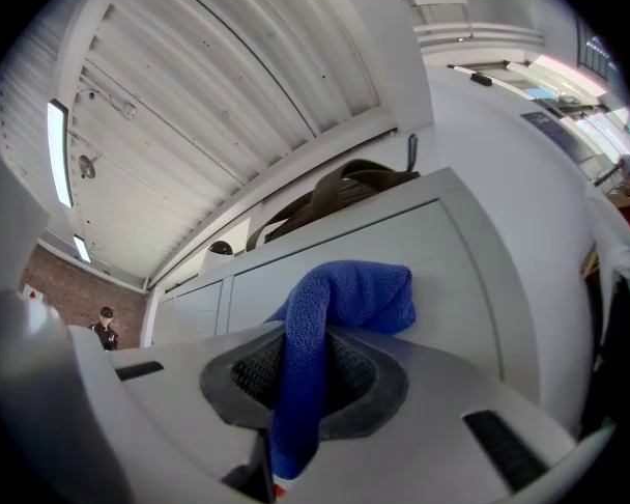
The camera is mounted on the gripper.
Prompt: Which object has the greater depth, the blue cloth or pixel column 331, row 135? Tell me briefly. Not visible? Then just say absent.
Response: The more distant is pixel column 331, row 135.

Prompt: farther from camera: pixel column 430, row 156 or pixel column 254, row 192? Tell me briefly.
Response: Pixel column 254, row 192, it's more distant.

Prompt: Say which is more distant from the camera: pixel column 294, row 223 or pixel column 296, row 259. Tell me briefly.
Response: Pixel column 294, row 223 is deeper.

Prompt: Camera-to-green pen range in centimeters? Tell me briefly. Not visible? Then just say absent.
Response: absent

